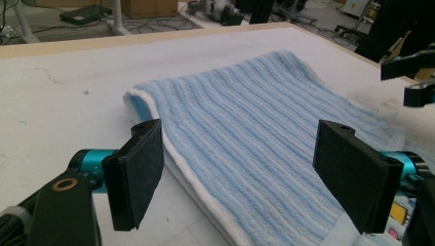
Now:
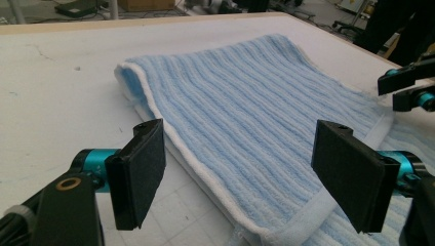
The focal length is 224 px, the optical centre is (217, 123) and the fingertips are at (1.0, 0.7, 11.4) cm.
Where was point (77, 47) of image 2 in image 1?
[85, 69]
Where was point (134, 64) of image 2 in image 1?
[144, 91]
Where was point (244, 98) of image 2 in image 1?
[254, 122]
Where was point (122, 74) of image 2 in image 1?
[131, 100]
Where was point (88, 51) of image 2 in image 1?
[96, 73]
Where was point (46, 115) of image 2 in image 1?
[55, 145]
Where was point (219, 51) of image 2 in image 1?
[226, 71]
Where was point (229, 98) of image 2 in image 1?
[238, 123]
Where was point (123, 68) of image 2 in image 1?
[132, 95]
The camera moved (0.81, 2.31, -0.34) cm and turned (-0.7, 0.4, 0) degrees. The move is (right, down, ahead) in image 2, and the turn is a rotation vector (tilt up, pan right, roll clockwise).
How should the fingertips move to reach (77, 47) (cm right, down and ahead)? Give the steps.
Match in image 1: (85, 69)
Lens distortion: small
With the camera's turn undone = (85, 69) rotated by (0.7, -0.4, 0) degrees = (82, 66)
Shift in y = 66 - 47 = 19 px
Pixels from centre = 66 - 123 = -57 px
Depth = (focal length × move down - pixels from centre × move ahead) / shift = (224 × 2.31 - (-57) × (-0.34)) / 19 = (517.44 - 19.38) / 19 = 498.06 / 19 = 26.2 cm
Right of the camera ≈ -16.6 cm
Down from the camera ≈ -9.0 cm
Offset = (right, down, depth) - fingertips = (-16.6, -9.0, 26.2) - (1.0, 0.7, 11.4) = (-17.6, -9.7, 14.8) cm
Would the fingertips close on that exact spot? no
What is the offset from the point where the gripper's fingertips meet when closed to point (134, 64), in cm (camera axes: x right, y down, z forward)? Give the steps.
Match in image 1: (144, 91)
Lens distortion: small
With the camera's turn undone = (144, 91) rotated by (0.7, -0.4, 0) degrees = (142, 88)
Shift in y = 88 - 64 = 24 px
Pixels from centre = 88 - 123 = -35 px
Depth = (focal length × move down - pixels from centre × move ahead) / shift = (224 × 2.31 - (-35) × (-0.34)) / 24 = (517.44 - 11.9) / 24 = 505.54 / 24 = 21.1 cm
Right of the camera = (x - centre x) × depth / focal length = (134 - 217) × 21.1 / 224 = -7.8 cm
Down from the camera = (y - centre y) × depth / focal length = (64 - 123) × 21.1 / 224 = -5.6 cm
Offset = (right, down, depth) - fingertips = (-7.8, -5.6, 21.1) - (1.0, 0.7, 11.4) = (-8.8, -6.3, 9.7) cm
Would the fingertips close on that exact spot? no
